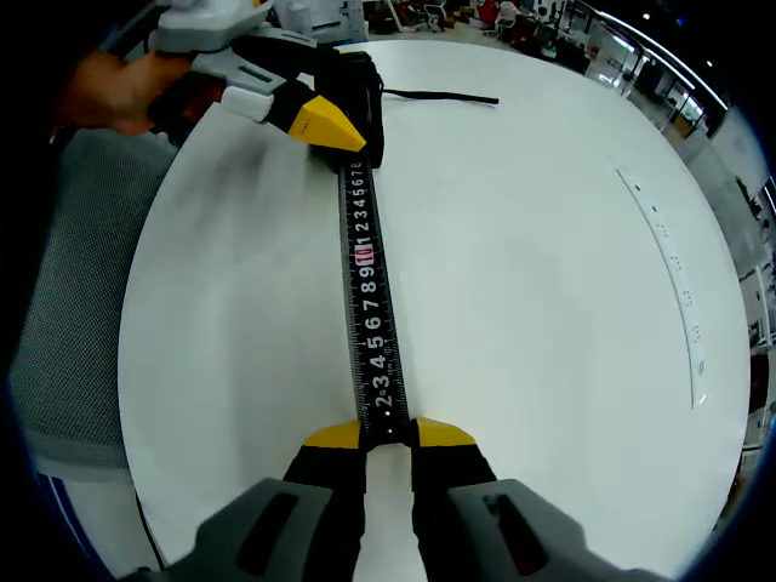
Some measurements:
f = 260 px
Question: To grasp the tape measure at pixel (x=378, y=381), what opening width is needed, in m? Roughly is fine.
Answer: I'd estimate 0.02 meters.

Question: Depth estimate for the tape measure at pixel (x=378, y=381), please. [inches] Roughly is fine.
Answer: It's 4 inches away.

